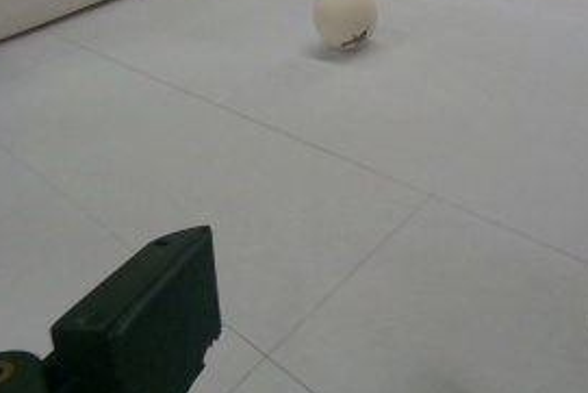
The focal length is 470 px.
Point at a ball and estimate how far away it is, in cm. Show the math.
Pixel: (343, 11)
Endpoints: (313, 16), (376, 16)
Size in the image = 376 - 313 = 63 px
True size ≈ 3.8 cm
Depth = focal length · true size / size in the image = 470 · 3.8 / 63 = 28.3 cm
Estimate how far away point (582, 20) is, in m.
0.308
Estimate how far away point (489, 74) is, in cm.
26.6
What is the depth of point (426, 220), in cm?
18.8
